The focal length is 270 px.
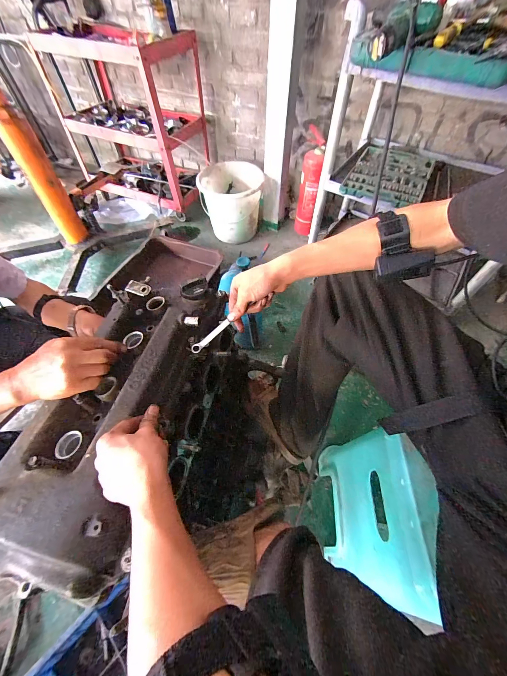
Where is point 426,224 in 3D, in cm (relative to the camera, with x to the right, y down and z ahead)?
(22.4, -14.7, 34.7)

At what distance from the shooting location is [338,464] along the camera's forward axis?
2.404ft

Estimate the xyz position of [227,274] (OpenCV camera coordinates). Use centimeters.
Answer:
(-11.8, -28.5, 120.4)

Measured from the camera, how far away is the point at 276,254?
4.793 feet

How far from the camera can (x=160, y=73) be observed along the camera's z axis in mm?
1459

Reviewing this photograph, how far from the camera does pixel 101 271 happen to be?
1421 mm

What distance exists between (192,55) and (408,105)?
1.048 m

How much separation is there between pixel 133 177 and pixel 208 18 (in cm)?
85.3

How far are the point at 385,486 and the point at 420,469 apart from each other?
88 mm

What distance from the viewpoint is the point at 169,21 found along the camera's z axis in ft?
3.701

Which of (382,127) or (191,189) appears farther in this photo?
(191,189)

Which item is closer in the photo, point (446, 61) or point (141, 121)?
point (446, 61)

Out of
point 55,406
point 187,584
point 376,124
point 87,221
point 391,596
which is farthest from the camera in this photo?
point 87,221

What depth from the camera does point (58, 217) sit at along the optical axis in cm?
122.2

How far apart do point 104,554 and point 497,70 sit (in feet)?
3.787

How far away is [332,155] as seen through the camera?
3.298ft

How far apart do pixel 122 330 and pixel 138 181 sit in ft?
5.110

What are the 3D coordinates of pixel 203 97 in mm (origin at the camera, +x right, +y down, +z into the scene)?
(-282, -1356, 1508)

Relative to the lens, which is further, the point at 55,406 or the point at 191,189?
the point at 191,189

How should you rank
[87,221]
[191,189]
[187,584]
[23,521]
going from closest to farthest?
1. [187,584]
2. [23,521]
3. [87,221]
4. [191,189]

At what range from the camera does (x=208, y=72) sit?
55.47 inches

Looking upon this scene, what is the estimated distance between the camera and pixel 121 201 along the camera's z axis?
5.731 feet

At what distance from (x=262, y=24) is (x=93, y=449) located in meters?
1.822
